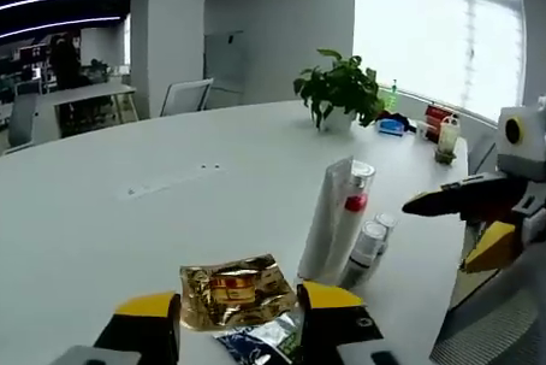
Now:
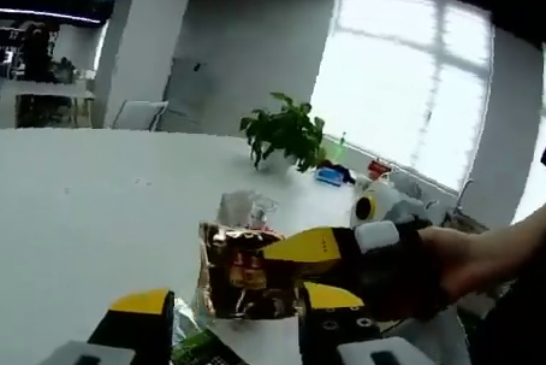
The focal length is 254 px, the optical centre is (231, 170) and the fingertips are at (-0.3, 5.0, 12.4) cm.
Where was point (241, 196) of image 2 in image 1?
[344, 167]
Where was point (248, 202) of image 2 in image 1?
[349, 171]
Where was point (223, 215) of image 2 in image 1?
[327, 188]
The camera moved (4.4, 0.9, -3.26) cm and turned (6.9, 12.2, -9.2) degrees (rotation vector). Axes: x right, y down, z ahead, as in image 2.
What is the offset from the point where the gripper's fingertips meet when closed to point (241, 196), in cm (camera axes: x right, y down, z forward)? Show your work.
In image 1: (344, 167)
Lens distortion: too large to triangulate
Estimated depth ≈ 28.0 cm
Right of the camera = (x - centre x) * depth / focal length = (241 - 231) * 28.0 / 254 = 1.1 cm
Down from the camera = (y - centre y) * depth / focal length = (196 - 170) * 28.0 / 254 = 2.9 cm
Offset = (right, down, depth) - fingertips = (1.1, 2.9, 28.0) - (-0.3, 5.0, 12.4) = (1.4, -2.1, 15.6) cm
Would the fingertips close on that exact spot? no
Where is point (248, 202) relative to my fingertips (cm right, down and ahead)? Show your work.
In image 1: (349, 171)
Lens distortion: too large to triangulate
Estimated depth ≈ 29.4 cm
Right of the camera = (x - centre x) * depth / focal length = (248 - 231) * 29.4 / 254 = 2.0 cm
Down from the camera = (y - centre y) * depth / focal length = (202 - 170) * 29.4 / 254 = 3.7 cm
Offset = (right, down, depth) - fingertips = (2.0, 3.7, 29.4) - (-0.3, 5.0, 12.4) = (2.3, -1.3, 17.0) cm
Would the fingertips close on that exact spot? no
